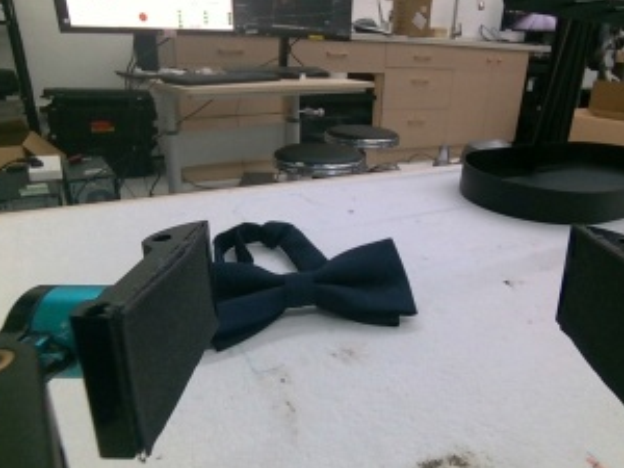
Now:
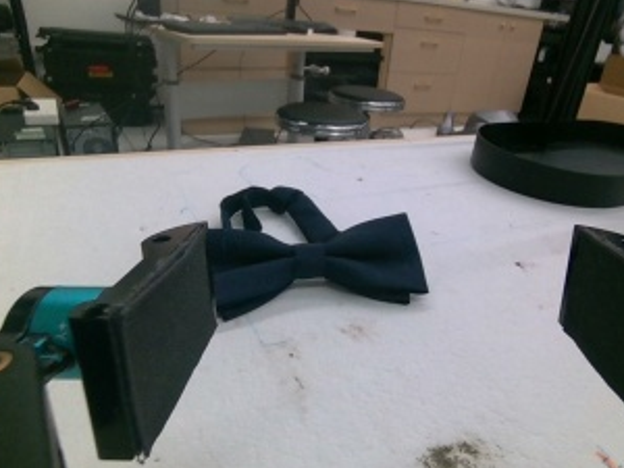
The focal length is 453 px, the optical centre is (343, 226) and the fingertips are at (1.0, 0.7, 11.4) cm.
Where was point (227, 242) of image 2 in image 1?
[219, 275]
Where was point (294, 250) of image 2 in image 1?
[284, 279]
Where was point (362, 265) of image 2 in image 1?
[351, 290]
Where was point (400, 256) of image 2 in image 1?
[387, 280]
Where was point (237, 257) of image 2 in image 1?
[229, 289]
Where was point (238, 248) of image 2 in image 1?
[229, 280]
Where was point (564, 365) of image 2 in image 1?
[554, 376]
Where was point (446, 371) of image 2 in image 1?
[435, 387]
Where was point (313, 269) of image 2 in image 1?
[303, 297]
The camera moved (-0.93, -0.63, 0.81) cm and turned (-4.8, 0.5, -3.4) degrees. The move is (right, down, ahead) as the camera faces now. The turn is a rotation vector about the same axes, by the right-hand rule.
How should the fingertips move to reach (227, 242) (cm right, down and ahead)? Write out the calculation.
Match in image 1: (219, 275)
Lens distortion: small, but there's too little parallax to triangulate reliably
Depth ≈ 22.5 cm
Right of the camera = (x - centre x) * depth / focal length = (227 - 343) * 22.5 / 453 = -5.8 cm
Down from the camera = (y - centre y) * depth / focal length = (242 - 226) * 22.5 / 453 = 0.8 cm
Offset = (right, down, depth) - fingertips = (-5.8, 0.8, 22.5) - (1.0, 0.7, 11.4) = (-6.8, 0.1, 11.1) cm
Between the fingers? no
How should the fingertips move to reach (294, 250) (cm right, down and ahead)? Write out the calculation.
Match in image 1: (284, 279)
Lens distortion: small
With the camera's turn undone = (284, 279) rotated by (4.8, -0.5, 3.4) degrees = (278, 237)
Shift in x = 278 - 294 = -16 px
Pixels from centre = 278 - 343 = -65 px
Depth = (focal length * move right - pixels from centre * move ahead) / shift = (453 * (-0.93) - (-65) * 0.81) / (-16) = (-421.29 - (-52.65)) / (-16) = -368.64 / (-16) = 23.0 cm
Right of the camera = (x - centre x) * depth / focal length = (294 - 343) * 23.0 / 453 = -2.5 cm
Down from the camera = (y - centre y) * depth / focal length = (250 - 226) * 23.0 / 453 = 1.2 cm
Offset = (right, down, depth) - fingertips = (-2.5, 1.2, 23.0) - (1.0, 0.7, 11.4) = (-3.5, 0.5, 11.6) cm
Between the fingers? no
